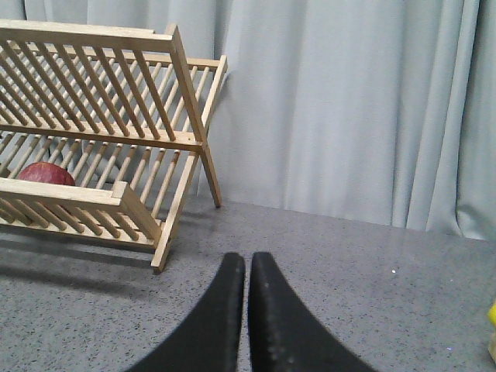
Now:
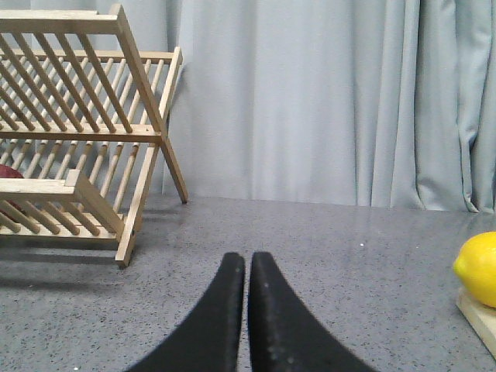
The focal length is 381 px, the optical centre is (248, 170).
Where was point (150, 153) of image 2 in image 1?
[190, 161]
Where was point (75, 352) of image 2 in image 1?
[111, 358]
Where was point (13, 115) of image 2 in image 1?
[65, 113]
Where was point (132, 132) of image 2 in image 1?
[174, 140]
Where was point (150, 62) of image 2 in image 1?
[196, 68]
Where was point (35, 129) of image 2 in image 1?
[85, 130]
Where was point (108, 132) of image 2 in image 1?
[153, 138]
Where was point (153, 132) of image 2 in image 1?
[195, 142]
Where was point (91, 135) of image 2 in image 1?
[136, 139]
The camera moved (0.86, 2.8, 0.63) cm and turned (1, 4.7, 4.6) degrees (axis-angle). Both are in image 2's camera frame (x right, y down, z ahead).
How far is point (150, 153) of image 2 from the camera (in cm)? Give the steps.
Match in image 1: (190, 161)
Lens distortion: small
Corrected for the turn = (190, 161) rotated by (-1, -4.7, -4.6) degrees = (157, 174)
Parallax in y = 174 - 153 = 21 px
Pixels from centre = 174 - 170 = 4 px
Depth = (focal length * move down - pixels from centre * move ahead) / parallax = (381 * 2.8 - 4 * 0.63) / 21 = (1066.8 - 2.52) / 21 = 1064.28 / 21 = 50.7 cm
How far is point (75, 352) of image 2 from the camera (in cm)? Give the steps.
Match in image 1: (111, 358)
Lens distortion: small
Corrected for the turn = (111, 358) rotated by (-1, -4.7, -4.6) degrees = (90, 385)
Parallax in y = 385 - 352 = 33 px
Pixels from centre = 385 - 170 = 215 px
Depth = (focal length * move down - pixels from centre * move ahead) / parallax = (381 * 2.8 - 215 * 0.63) / 33 = (1066.8 - 135.45) / 33 = 931.35 / 33 = 28.2 cm
